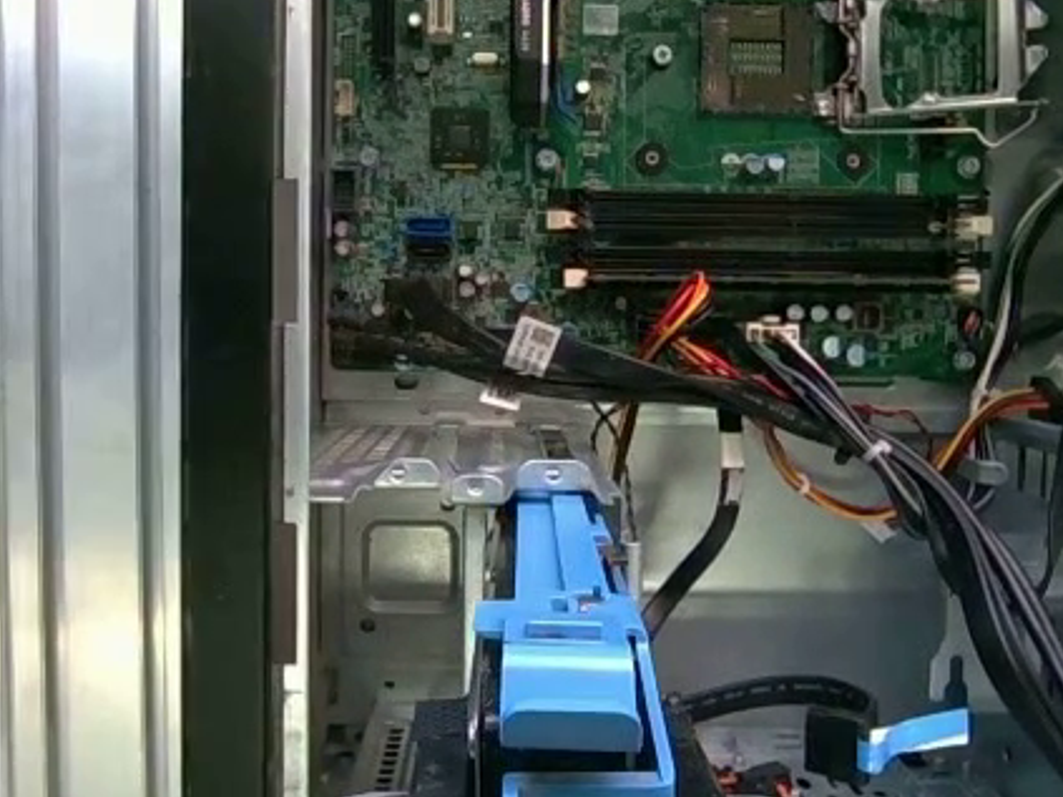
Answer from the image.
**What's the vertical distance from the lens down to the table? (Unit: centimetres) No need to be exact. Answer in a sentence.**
The camera is at 39 cm.

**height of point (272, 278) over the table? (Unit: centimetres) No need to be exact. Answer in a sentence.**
Its height is 17 cm.

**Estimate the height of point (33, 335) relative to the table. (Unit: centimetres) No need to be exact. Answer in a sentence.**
It's 0 cm up.

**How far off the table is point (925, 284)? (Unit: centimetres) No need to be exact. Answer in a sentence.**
Its height is 2 cm.

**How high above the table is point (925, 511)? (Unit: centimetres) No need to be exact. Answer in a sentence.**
It's 8 cm up.

